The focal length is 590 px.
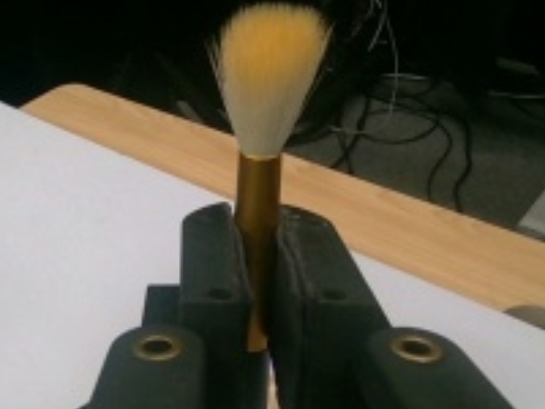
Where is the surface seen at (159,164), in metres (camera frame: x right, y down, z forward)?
(-0.104, -0.036, 0.535)

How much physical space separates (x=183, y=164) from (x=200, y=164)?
1.5cm

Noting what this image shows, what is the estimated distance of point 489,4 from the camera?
63.71 inches

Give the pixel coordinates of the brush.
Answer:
(268, 58)

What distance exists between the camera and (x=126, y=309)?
37.2cm

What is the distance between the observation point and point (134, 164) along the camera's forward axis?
1.653ft

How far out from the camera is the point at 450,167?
1.67 m

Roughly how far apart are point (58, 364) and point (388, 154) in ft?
4.83

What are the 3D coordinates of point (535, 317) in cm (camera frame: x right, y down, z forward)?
(16.1, 7.1, 38.5)

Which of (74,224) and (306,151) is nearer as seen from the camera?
(74,224)

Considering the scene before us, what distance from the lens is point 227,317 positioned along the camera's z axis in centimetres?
7.7

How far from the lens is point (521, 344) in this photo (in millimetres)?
344

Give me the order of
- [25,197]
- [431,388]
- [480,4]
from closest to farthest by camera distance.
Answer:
1. [431,388]
2. [25,197]
3. [480,4]

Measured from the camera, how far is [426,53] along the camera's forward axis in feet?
6.42

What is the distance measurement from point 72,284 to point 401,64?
1778mm

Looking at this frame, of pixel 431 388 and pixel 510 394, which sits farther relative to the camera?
pixel 510 394

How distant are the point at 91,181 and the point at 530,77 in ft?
5.71

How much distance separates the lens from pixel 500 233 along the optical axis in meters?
0.45
